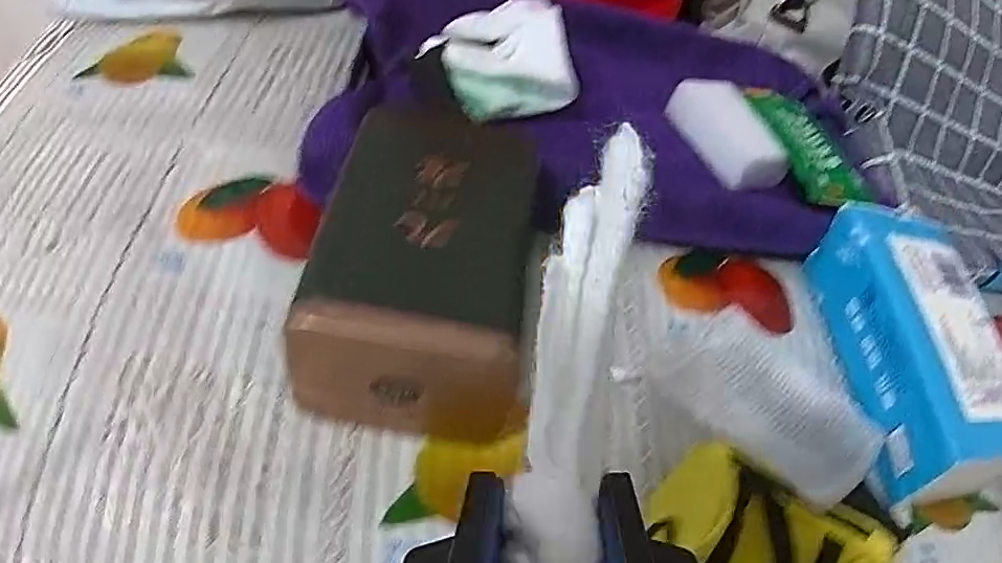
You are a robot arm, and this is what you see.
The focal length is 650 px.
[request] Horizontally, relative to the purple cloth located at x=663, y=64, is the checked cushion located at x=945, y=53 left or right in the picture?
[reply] right
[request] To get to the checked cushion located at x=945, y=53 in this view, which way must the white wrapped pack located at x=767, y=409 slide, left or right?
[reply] right
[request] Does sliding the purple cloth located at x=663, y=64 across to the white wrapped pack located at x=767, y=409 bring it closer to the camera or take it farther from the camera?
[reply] closer
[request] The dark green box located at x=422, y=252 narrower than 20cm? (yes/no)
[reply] Yes
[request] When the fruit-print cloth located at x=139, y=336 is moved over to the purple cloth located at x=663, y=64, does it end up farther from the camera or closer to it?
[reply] farther
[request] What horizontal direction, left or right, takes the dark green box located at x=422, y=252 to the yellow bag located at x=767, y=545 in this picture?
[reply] right
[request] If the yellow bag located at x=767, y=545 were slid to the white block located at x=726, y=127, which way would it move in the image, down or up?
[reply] up
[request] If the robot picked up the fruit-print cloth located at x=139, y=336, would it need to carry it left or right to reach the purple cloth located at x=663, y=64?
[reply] right
